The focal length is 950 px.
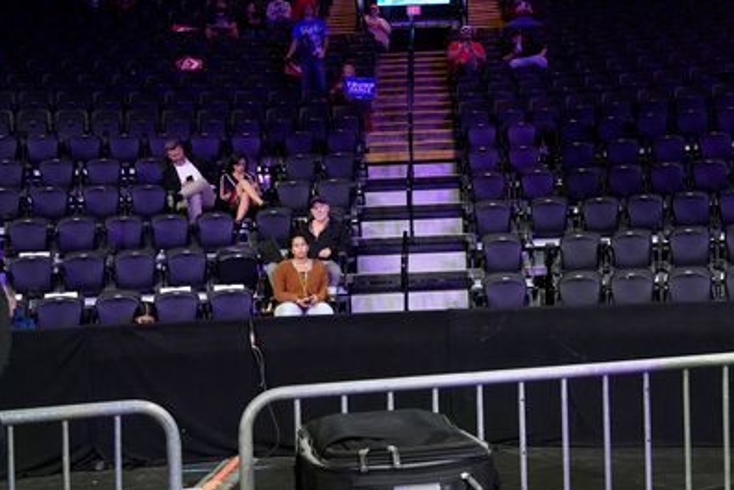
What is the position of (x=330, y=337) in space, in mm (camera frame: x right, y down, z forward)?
(-293, 744, 7673)

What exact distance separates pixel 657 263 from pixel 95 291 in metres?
5.95

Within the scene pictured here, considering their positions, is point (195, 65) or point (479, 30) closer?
point (195, 65)

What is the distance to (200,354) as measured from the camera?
7.61 meters

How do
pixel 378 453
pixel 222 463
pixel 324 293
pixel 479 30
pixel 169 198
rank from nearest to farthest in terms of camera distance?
pixel 378 453, pixel 222 463, pixel 324 293, pixel 169 198, pixel 479 30

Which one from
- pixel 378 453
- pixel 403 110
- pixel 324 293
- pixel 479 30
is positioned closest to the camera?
pixel 378 453

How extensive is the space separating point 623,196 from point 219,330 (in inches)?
241

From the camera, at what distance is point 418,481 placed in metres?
2.56

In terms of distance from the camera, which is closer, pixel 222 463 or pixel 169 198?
pixel 222 463

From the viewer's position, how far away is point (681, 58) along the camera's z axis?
1609 centimetres

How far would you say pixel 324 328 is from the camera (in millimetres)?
7672

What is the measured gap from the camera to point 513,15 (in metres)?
19.4

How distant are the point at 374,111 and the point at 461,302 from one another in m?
6.13

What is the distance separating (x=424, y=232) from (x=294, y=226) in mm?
2138

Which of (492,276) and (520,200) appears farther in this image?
(520,200)

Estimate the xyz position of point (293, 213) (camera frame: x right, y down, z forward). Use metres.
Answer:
(-0.89, -0.38, 11.64)

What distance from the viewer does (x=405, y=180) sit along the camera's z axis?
13.7 meters

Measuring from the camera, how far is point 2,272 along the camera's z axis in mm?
10514

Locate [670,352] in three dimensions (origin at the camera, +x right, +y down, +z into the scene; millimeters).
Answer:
(2467, 871, 7612)

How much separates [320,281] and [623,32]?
11.2 metres

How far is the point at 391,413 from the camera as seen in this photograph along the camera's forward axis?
2993 mm

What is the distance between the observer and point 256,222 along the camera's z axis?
1132 centimetres

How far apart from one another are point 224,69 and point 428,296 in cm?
784
